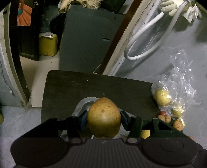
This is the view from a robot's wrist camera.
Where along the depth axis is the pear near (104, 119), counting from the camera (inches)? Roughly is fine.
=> around 5 inches
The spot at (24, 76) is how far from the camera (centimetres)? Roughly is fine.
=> around 90 centimetres
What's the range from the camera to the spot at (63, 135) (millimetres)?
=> around 136 millimetres
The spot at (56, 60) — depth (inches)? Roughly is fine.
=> around 50 inches
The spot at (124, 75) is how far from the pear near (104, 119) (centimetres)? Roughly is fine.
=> around 61 centimetres
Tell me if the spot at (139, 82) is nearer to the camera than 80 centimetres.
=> yes
